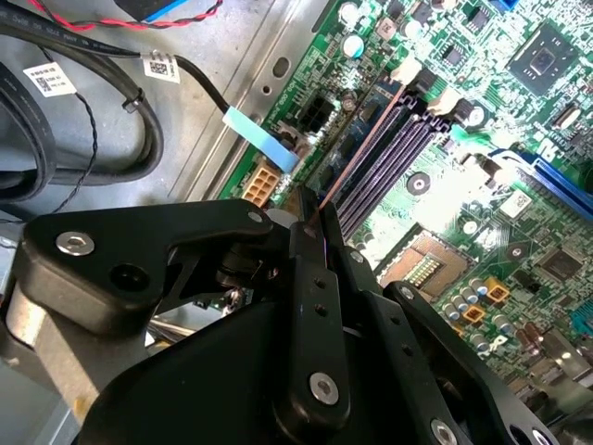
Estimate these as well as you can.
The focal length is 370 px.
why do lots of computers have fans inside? fans move hot air away so the parts don't overheat.
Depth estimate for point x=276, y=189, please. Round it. about 18 cm
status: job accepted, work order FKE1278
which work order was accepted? the accepted work order is FKE1278.
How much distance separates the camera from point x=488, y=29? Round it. about 15 cm
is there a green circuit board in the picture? yes, there's a green circuit board in view.
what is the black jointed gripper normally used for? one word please grasping
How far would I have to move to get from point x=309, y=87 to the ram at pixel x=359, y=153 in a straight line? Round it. about 4 cm
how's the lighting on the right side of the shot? it's very bright there, with some areas looking washed out.
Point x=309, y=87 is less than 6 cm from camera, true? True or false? false
